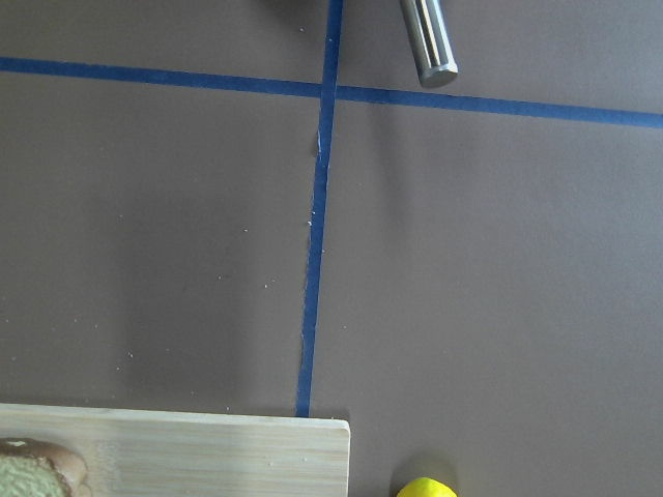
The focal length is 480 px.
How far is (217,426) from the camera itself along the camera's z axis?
343 millimetres

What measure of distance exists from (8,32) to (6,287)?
7.20 inches

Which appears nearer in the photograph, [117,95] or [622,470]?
[117,95]

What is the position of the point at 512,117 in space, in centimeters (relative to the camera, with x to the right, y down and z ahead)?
(13.1, -9.5, 34.9)

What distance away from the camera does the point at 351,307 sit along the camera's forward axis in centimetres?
35.4

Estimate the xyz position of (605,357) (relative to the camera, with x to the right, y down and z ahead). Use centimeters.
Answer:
(20.6, 8.4, 36.1)

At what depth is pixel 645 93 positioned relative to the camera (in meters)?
0.351

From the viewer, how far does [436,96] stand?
13.67 inches

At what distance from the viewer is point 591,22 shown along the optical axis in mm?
347

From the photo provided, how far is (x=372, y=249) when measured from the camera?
352mm

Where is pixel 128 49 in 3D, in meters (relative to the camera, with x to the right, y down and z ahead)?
(-0.145, -0.141, 0.341)

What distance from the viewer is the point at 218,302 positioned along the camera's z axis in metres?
0.352

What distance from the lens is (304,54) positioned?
344 mm

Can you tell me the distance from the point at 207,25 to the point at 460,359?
30.5cm

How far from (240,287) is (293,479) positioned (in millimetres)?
145

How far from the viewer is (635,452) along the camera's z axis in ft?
1.197

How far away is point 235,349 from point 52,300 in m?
0.138

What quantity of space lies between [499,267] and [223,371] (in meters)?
0.219

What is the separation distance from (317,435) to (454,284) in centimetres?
14.9

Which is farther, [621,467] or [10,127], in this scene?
[621,467]
